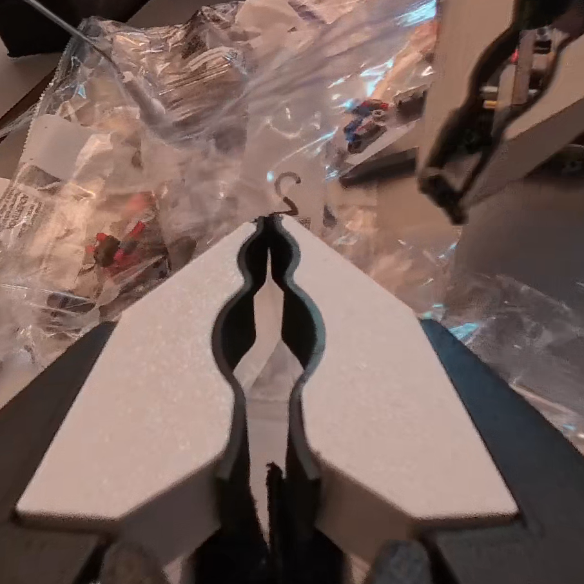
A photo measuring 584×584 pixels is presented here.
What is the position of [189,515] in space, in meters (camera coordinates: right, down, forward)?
(-0.014, 0.030, 0.070)

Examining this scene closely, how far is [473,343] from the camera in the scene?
0.796ft

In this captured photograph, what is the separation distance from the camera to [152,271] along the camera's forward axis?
0.26 m

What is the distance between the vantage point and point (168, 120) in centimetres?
31.8

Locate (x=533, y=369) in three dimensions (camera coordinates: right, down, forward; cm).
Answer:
(10.5, 3.4, 23.4)

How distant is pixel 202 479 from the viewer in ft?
0.23

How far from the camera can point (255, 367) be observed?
23.8 cm

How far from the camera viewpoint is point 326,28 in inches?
14.17

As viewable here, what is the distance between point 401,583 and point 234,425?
0.03 meters

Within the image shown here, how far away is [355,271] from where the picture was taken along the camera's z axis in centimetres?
10.9

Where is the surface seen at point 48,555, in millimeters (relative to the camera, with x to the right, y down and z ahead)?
(-28, 30, 59)

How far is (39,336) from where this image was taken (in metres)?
0.25

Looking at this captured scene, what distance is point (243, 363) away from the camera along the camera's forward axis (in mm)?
239
